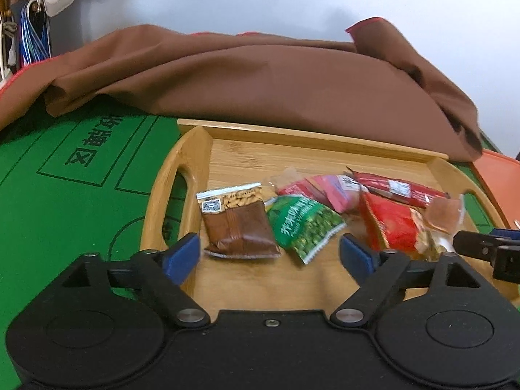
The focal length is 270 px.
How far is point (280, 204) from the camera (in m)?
0.213
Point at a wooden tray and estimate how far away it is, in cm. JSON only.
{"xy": [215, 154], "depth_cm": 27.8}
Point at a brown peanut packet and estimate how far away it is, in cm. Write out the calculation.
Location: (236, 220)
Endpoints: (206, 230), (268, 219)
Apparent size = √((268 − 206)² + (230 − 219)²) = 63 px
True size ≈ 4.6 cm
Depth = focal length × true size / apparent size = 270 × 4.6 / 63 = 19.7 cm
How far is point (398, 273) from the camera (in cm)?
8.1
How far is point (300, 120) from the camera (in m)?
0.330
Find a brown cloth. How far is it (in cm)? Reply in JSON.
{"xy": [371, 87], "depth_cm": 39.3}
